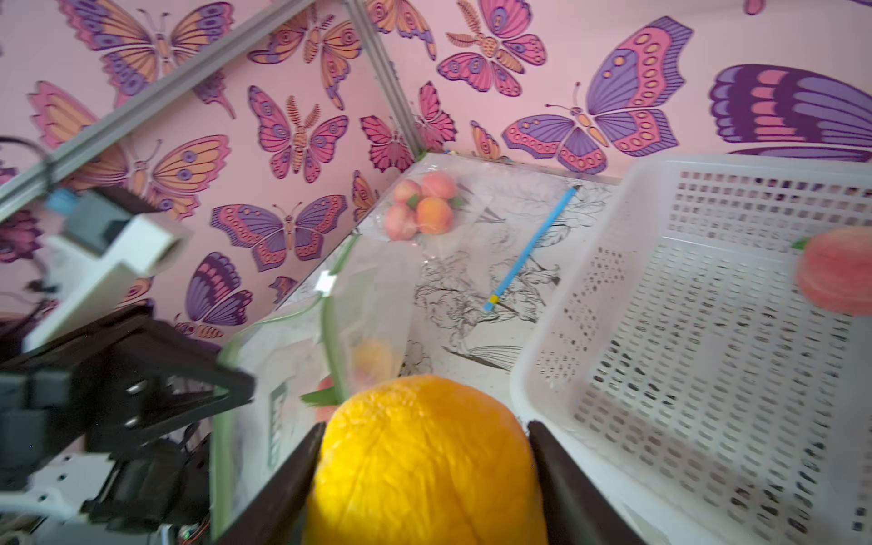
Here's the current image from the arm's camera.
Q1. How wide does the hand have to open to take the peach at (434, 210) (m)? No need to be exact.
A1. 0.07

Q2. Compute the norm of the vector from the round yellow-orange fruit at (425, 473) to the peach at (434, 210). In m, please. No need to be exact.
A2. 0.53

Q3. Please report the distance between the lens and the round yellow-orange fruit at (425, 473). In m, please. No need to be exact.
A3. 0.07

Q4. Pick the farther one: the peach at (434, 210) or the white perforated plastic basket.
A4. peach

